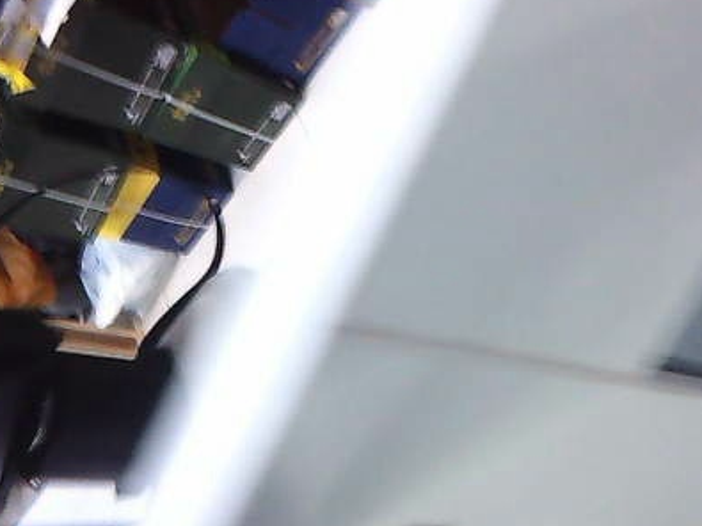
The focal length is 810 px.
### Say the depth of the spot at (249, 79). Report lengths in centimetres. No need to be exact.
129cm

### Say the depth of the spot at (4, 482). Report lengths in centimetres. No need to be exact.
33cm

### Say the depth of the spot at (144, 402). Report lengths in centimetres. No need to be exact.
37cm

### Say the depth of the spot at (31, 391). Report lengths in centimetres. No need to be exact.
34cm

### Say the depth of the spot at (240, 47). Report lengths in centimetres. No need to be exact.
132cm

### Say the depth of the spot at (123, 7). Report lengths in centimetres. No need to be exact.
116cm

